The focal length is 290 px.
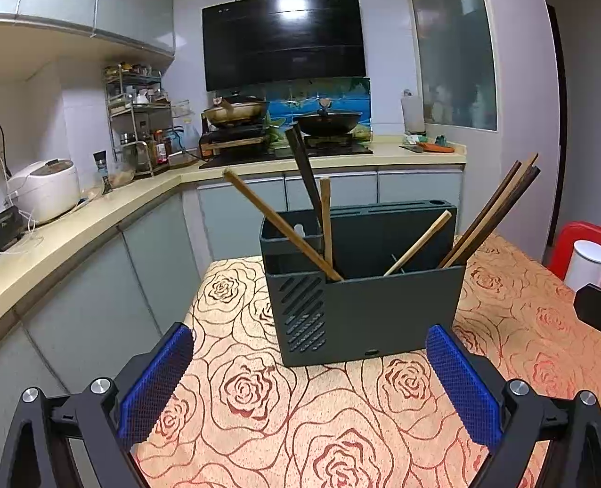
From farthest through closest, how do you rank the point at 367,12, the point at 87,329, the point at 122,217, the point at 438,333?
the point at 367,12 → the point at 122,217 → the point at 87,329 → the point at 438,333

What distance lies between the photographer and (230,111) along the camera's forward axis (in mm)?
1155

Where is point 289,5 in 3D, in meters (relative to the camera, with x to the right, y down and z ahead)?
(-0.064, -1.237, 1.128)

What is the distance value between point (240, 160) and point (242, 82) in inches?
20.11

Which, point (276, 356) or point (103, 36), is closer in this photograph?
point (276, 356)

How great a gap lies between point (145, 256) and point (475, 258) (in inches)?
36.20

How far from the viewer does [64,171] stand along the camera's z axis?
0.733 meters

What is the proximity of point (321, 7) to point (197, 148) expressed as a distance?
1007 millimetres

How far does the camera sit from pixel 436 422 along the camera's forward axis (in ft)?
0.720

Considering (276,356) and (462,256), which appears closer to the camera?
(462,256)

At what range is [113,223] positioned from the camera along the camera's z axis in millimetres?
673

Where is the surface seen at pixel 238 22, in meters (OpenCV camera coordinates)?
(-0.332, -1.161, 1.169)

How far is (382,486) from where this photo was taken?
6.74 inches

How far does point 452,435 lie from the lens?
7.95 inches

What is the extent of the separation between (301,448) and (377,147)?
136.5 centimetres

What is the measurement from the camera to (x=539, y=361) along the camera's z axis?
9.64 inches

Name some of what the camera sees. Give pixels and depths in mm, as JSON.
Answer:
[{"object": "utensil holder", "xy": [367, 282], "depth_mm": 269}]

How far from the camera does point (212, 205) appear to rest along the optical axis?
3.800 ft
